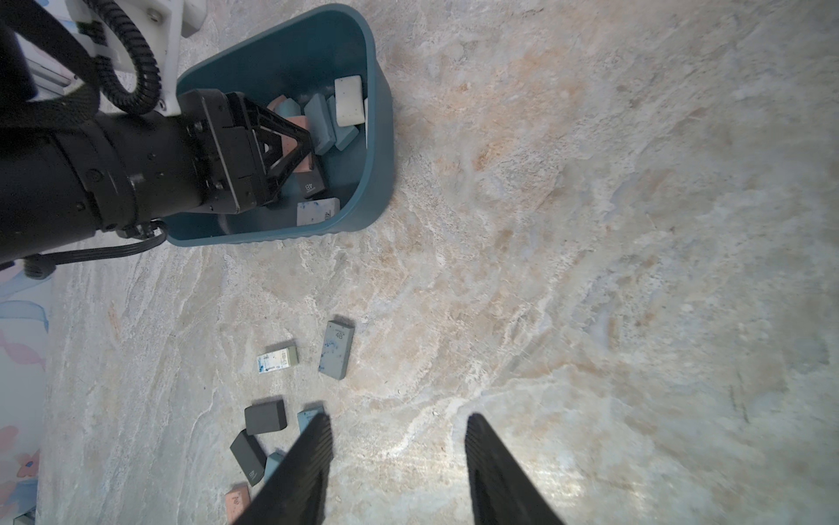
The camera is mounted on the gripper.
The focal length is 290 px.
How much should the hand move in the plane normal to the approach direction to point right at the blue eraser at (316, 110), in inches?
left: 3.2, up: 3.3
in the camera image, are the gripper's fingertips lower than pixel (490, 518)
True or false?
False
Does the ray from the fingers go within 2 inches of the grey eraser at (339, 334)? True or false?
False
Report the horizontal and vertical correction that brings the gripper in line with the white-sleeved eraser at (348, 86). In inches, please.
left: 2.0, up: 4.0
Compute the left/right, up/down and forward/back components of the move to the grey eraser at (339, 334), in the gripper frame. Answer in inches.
left: 2.2, down: 3.3, forward: 5.7
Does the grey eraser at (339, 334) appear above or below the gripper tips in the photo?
Above
